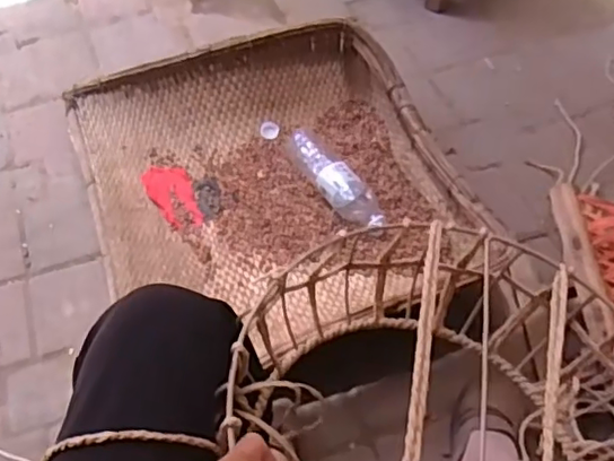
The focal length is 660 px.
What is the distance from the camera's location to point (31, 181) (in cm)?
114.3

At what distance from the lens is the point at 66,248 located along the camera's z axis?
1055 millimetres

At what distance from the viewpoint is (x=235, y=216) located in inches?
42.80

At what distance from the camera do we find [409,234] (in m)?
1.062

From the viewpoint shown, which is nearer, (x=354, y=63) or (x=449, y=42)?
(x=354, y=63)

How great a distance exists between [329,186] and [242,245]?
0.168 meters

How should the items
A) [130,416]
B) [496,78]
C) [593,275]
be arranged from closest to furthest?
[130,416] < [593,275] < [496,78]

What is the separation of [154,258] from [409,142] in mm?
463

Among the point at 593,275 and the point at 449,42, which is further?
the point at 449,42

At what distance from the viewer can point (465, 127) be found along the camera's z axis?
1.283 meters

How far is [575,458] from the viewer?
0.540m

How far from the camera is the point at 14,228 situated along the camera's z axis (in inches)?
42.58

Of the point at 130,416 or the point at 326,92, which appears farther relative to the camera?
the point at 326,92

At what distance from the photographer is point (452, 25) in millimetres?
1471

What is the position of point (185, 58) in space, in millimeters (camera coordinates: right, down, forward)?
(-221, -315, 1173)

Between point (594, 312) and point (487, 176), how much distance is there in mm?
412

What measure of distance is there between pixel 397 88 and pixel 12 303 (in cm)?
72.5

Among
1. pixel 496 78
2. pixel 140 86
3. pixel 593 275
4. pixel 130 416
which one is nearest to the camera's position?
pixel 130 416

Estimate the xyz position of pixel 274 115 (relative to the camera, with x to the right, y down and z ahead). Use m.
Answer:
(-0.062, -0.215, 1.228)

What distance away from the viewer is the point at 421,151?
3.580ft

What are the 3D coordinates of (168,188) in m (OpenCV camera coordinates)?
(-0.240, -0.074, 1.118)

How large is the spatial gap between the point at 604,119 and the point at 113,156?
915 mm

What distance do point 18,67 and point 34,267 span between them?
55.0 cm
